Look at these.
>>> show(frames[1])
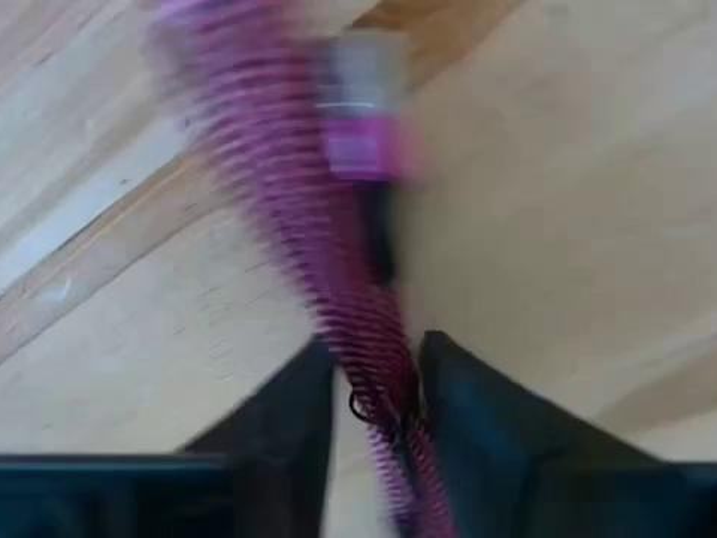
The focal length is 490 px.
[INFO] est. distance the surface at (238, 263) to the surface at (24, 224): 37 millimeters
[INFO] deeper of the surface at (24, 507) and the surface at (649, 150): The surface at (649, 150)
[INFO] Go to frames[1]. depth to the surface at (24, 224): 80 millimeters
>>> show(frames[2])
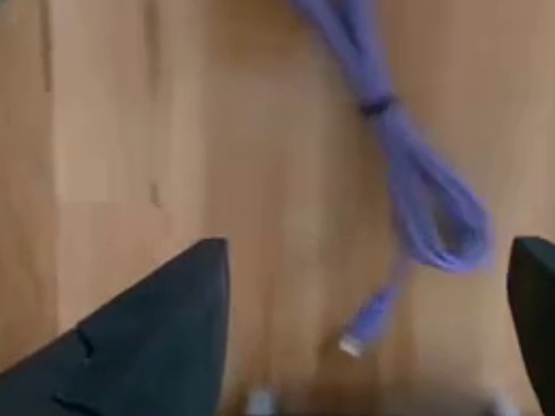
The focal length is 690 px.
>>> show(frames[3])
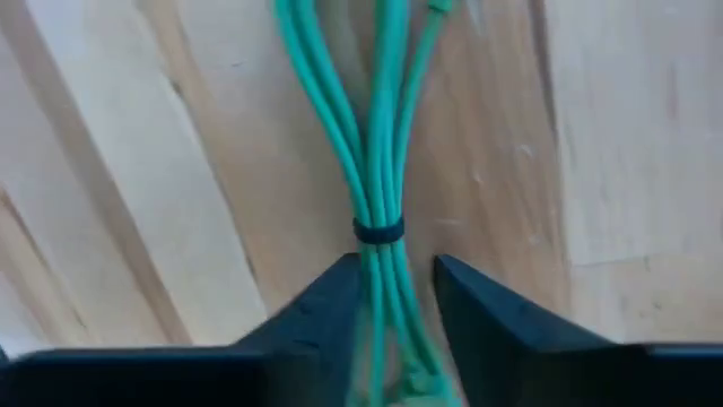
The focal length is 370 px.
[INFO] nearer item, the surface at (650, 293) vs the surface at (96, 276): The surface at (650, 293)
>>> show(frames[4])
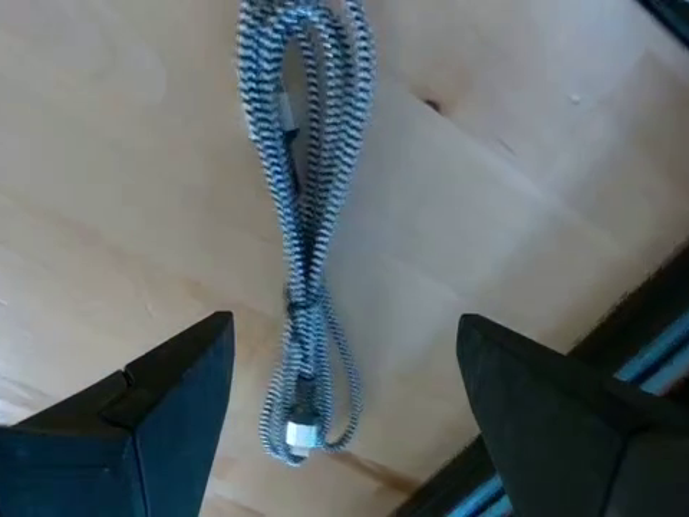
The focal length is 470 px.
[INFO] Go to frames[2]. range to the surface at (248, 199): 270 millimeters
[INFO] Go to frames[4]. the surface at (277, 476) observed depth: 208 millimeters
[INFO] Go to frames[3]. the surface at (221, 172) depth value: 104 millimeters
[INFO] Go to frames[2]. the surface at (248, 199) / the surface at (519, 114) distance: 108 millimeters
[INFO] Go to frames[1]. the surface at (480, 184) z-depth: 76 millimeters
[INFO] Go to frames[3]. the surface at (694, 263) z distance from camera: 100 millimeters
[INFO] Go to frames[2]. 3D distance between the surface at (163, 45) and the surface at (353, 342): 143 millimeters
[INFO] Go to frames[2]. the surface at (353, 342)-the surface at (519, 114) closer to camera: The surface at (519, 114)
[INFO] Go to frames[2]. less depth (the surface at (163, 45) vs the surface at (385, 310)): The surface at (163, 45)
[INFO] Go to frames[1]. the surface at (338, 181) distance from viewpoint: 84 millimeters
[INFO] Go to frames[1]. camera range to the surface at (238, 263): 89 millimeters
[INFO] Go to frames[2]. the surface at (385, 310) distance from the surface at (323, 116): 86 millimeters
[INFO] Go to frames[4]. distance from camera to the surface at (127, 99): 131 millimeters
